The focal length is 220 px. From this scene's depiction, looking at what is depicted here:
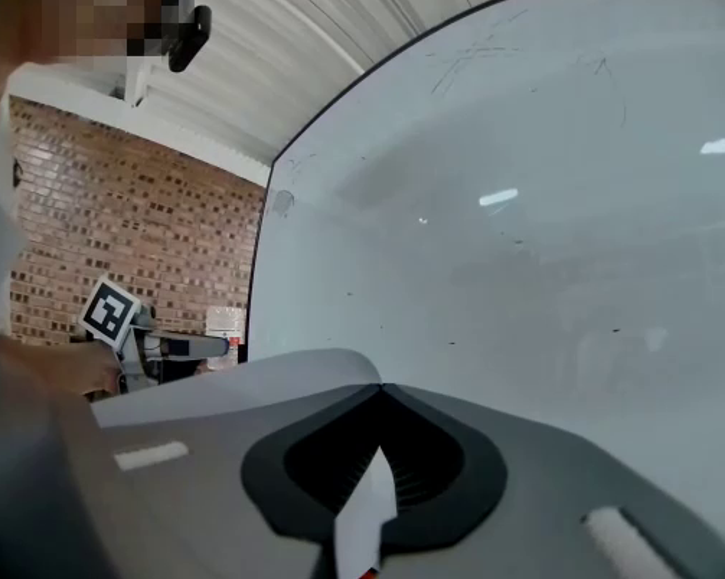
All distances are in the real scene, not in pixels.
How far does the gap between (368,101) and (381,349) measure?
39.2cm

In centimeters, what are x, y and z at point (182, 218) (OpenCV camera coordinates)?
(-131.1, -49.6, 130.3)

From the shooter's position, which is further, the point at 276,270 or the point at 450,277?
the point at 276,270

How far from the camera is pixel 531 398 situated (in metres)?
0.123

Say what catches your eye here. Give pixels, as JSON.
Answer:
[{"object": "paper", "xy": [368, 520]}]

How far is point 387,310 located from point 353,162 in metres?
0.234

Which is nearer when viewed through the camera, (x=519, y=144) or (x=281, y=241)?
(x=519, y=144)

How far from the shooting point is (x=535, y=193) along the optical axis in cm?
13.3

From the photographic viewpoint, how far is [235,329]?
1.376 meters

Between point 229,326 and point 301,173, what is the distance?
1335 millimetres

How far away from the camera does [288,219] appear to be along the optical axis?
1.418 feet

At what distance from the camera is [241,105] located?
3.900ft

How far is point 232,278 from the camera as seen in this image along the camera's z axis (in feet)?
5.139

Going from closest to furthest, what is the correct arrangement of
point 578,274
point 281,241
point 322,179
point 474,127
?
point 578,274
point 474,127
point 322,179
point 281,241

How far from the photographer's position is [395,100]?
25.6cm

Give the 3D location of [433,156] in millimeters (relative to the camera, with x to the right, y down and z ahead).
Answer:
(76, -147, 207)

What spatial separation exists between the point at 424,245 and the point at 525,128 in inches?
5.85

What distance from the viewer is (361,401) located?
9.1 cm
